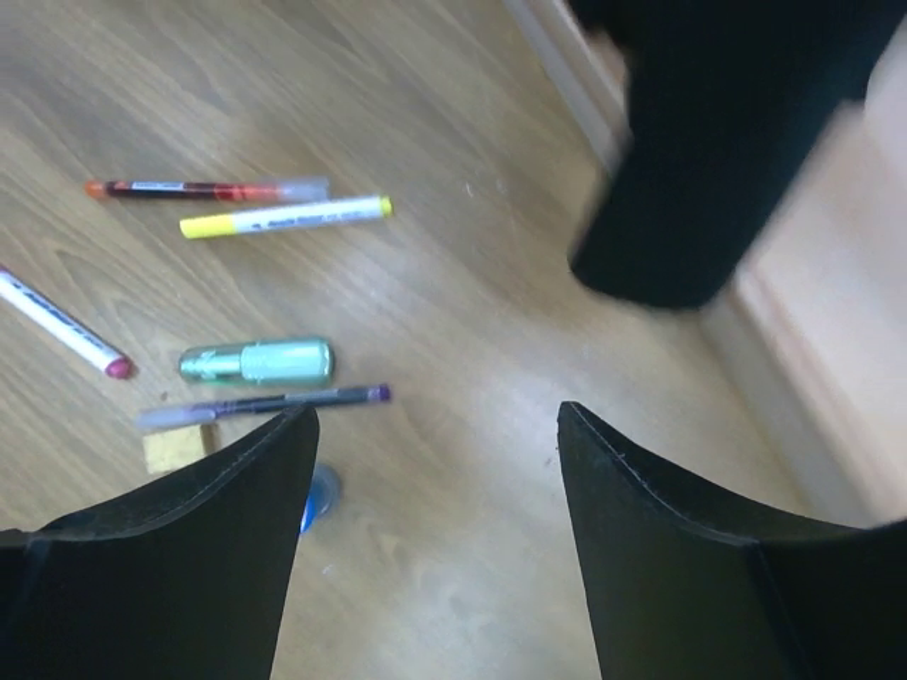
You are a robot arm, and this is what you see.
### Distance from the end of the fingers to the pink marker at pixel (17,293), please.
0.301 metres

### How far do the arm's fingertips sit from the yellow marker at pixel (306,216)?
0.218 metres

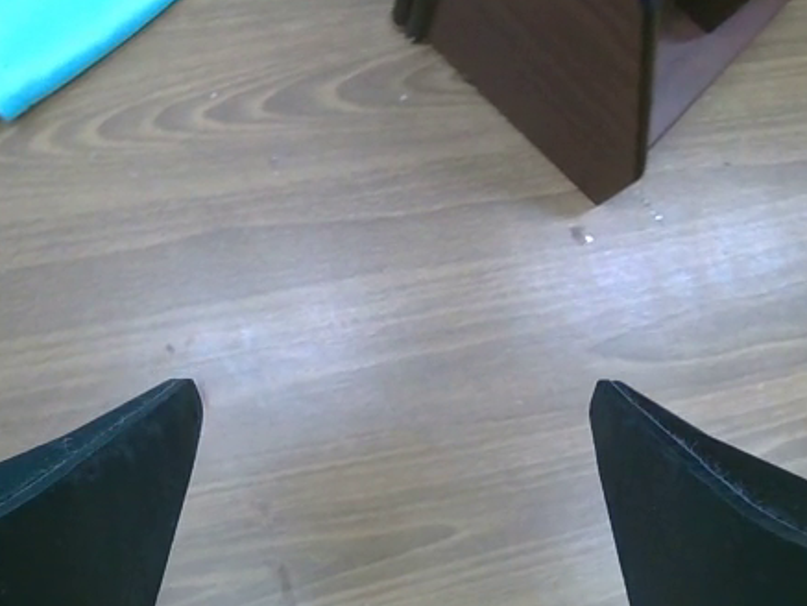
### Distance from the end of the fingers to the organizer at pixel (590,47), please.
0.175 metres

